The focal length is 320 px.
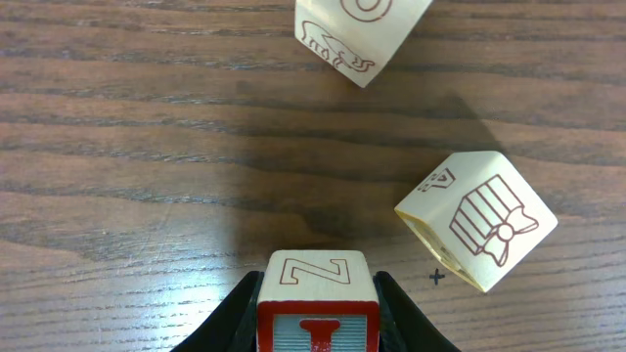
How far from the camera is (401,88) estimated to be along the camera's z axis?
0.382ft

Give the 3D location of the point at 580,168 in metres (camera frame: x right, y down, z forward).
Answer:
(0.104, -0.003, 0.124)

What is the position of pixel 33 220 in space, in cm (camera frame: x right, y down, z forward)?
(-9.8, 1.5, 10.9)

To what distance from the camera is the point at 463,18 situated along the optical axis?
11.7cm

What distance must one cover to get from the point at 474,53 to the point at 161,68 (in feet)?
0.373

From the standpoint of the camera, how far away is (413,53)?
0.116 m

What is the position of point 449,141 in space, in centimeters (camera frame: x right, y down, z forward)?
(5.0, -1.3, 11.9)

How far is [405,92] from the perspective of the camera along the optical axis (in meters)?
0.117

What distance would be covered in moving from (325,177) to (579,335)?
4.79 inches

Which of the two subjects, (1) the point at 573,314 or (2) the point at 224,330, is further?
(1) the point at 573,314

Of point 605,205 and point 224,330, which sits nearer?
point 224,330

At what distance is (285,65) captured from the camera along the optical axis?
0.371 feet

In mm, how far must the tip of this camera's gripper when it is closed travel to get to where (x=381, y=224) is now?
38

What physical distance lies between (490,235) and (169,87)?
0.372ft

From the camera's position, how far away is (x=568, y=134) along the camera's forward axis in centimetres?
12.2

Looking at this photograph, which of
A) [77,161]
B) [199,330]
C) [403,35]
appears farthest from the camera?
[77,161]

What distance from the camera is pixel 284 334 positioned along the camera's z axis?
7.6cm

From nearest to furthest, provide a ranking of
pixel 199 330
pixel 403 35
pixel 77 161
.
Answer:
pixel 199 330
pixel 403 35
pixel 77 161

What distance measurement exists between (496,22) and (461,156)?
55mm

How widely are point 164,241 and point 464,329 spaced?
0.118 metres

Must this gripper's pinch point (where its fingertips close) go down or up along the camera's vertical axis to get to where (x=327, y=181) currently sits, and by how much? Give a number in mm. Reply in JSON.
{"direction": "up", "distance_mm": 32}

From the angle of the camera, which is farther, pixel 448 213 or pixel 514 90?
pixel 514 90

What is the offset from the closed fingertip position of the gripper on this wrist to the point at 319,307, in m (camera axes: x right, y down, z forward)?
(0.002, -0.003, -0.020)

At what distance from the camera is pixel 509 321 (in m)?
0.124

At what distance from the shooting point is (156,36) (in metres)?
0.109

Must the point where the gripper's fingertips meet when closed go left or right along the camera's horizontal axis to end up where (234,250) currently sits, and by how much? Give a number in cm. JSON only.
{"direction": "left", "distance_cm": 2.8}

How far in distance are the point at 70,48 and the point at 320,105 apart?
8.7 cm
